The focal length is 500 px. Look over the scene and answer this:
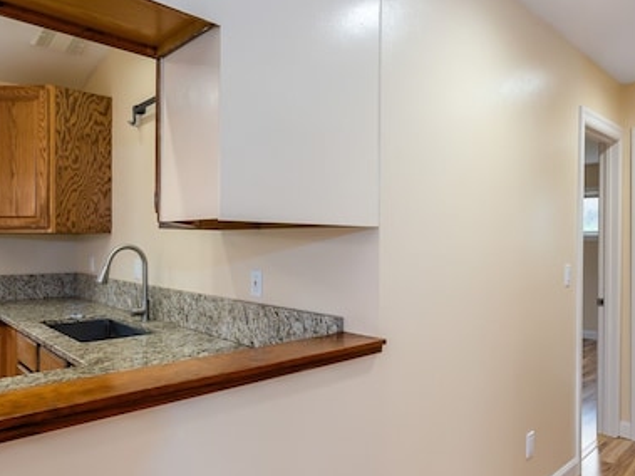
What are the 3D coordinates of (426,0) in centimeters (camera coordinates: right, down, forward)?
(38, -84, 181)

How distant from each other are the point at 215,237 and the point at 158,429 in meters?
1.18

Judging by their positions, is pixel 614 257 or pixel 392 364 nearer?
pixel 392 364

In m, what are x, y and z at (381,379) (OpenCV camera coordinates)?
(0.20, 0.46, 1.64)

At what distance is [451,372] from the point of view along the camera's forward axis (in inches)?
75.4

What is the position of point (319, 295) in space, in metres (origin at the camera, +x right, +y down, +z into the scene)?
(0.00, 0.21, 1.76)

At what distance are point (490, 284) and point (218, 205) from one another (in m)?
1.39

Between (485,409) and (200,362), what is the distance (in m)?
1.34

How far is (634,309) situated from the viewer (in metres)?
3.35

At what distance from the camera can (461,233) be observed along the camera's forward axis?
1957 millimetres

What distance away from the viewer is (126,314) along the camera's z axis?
8.91ft

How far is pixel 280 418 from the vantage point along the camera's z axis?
1.36 meters

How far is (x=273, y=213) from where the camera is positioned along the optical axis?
1.26 meters

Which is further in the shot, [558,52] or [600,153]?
[600,153]

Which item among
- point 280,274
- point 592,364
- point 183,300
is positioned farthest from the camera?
point 592,364

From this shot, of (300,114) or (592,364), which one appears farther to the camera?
(592,364)

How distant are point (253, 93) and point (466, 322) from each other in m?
1.27

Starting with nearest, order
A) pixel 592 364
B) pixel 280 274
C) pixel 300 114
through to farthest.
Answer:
pixel 300 114, pixel 280 274, pixel 592 364

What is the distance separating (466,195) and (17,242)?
2.97 m

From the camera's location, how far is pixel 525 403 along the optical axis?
92.9 inches

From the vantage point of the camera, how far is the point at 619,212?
11.0 feet

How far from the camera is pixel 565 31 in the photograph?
2.61 meters

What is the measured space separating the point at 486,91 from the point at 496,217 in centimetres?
52
